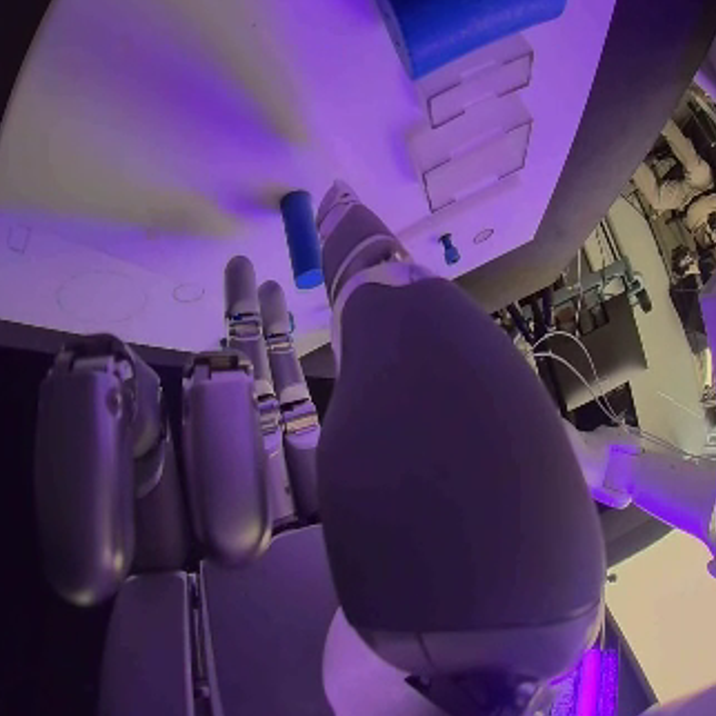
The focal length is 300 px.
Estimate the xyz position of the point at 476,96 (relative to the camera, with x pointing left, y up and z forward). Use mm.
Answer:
(-57, 98, 114)

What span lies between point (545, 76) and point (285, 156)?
148 mm

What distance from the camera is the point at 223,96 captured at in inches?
3.57

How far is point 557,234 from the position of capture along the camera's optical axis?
362 mm

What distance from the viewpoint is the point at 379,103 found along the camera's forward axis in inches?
4.66

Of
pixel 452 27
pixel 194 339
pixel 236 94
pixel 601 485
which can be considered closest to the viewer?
pixel 452 27

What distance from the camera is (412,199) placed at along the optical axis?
19.2 centimetres

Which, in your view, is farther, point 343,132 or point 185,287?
point 185,287

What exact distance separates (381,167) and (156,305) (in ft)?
0.58

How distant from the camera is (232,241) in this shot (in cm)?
16.8

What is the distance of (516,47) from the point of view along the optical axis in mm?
95

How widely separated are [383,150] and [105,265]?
0.554 ft

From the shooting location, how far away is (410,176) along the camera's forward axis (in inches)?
6.76

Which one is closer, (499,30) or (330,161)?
(499,30)

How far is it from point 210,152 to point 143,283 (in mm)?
101

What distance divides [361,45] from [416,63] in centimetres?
3.3

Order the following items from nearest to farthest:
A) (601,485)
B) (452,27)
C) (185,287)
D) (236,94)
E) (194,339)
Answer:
1. (452,27)
2. (236,94)
3. (185,287)
4. (194,339)
5. (601,485)

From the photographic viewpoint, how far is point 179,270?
0.17 metres

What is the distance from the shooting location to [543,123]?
15.3 centimetres

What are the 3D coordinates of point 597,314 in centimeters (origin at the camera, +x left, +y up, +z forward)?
(-124.0, 17.0, 126.7)

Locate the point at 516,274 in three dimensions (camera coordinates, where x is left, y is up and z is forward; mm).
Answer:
(-277, 114, 474)

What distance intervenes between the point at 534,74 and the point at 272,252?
0.18m
